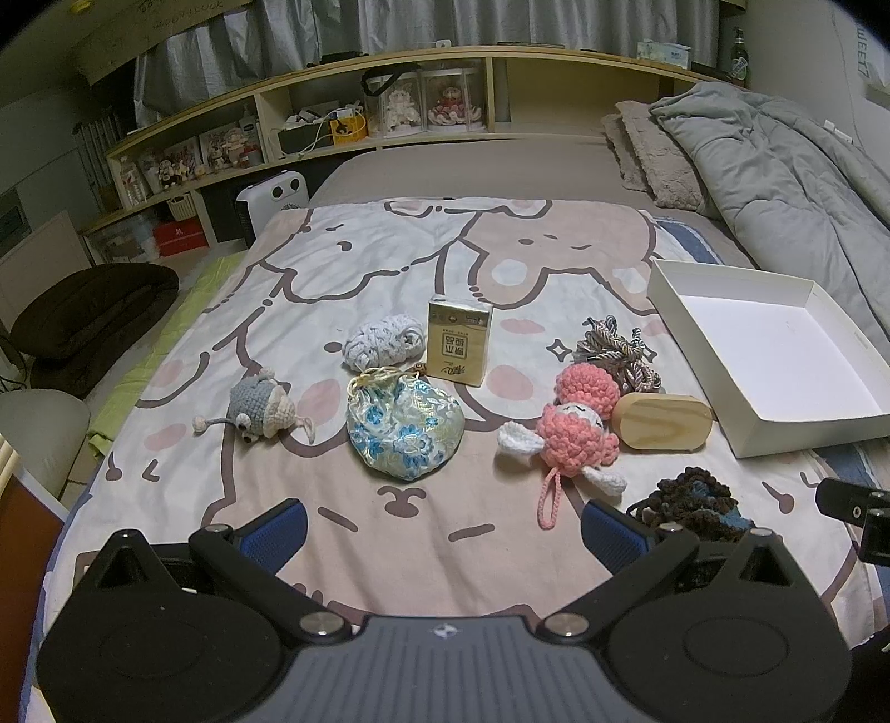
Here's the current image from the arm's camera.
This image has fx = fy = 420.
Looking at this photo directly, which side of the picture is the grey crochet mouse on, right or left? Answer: left
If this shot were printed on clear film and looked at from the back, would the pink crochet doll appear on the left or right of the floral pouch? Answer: left
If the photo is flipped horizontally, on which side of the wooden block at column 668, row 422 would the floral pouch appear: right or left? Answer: right
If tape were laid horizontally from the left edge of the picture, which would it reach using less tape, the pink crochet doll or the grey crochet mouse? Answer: the grey crochet mouse
